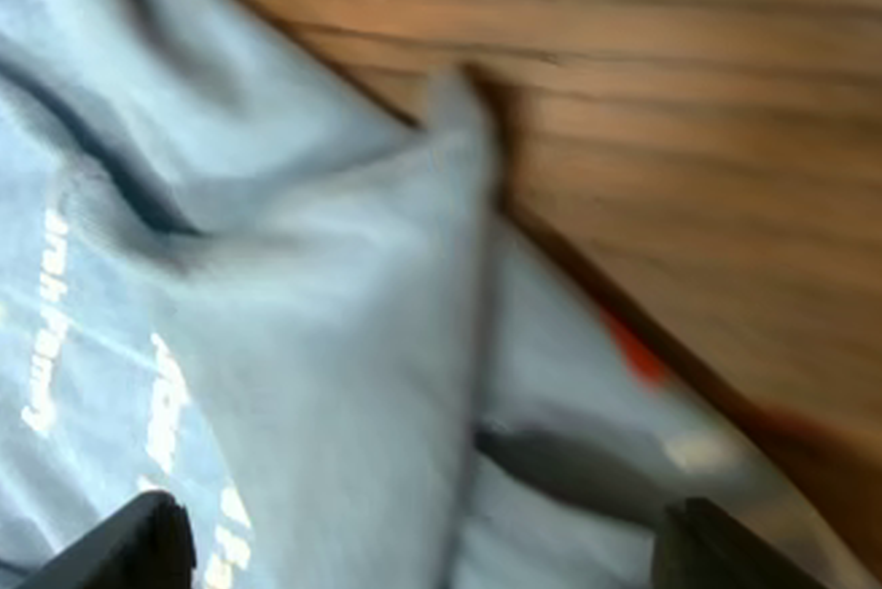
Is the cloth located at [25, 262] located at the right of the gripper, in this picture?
no
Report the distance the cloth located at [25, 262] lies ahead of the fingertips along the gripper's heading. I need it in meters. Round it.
0.10
